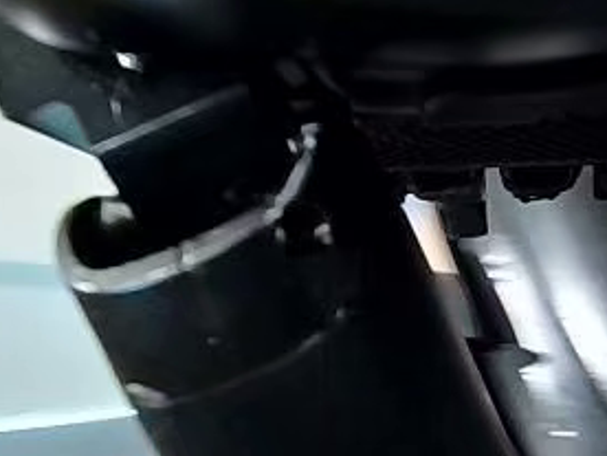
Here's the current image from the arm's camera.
[request] If you measured straight from the spot at pixel 460,100 to the spot at pixel 157,331 with a ruler, what would you get? Reply in plain English.
[reply] Going straight from the spot at pixel 460,100 to the spot at pixel 157,331 covers 32 mm.
[request] If you measured straight from the spot at pixel 434,397 to the spot at pixel 163,300 with a ruler, what would you get? Reply in plain English.
[reply] Going straight from the spot at pixel 434,397 to the spot at pixel 163,300 covers 25 mm.
[request] If you measured straight from the spot at pixel 188,362 to the spot at pixel 445,56 with a ruler, what would you get? Reply in plain English.
[reply] Going straight from the spot at pixel 188,362 to the spot at pixel 445,56 covers 33 mm.
[request] What's the depth of the spot at pixel 188,362 in this frame? Reply in plain English.
[reply] Relative to the camera, the spot at pixel 188,362 sits at a depth of 58 mm.
[request] please estimate depth for the spot at pixel 157,331
Reply in plain English.
[reply] The spot at pixel 157,331 has a depth from the camera of 58 mm.
[request] Depth estimate for the spot at pixel 163,300, please. Reply in plain English.
[reply] The image puts the spot at pixel 163,300 at a depth of 57 mm.
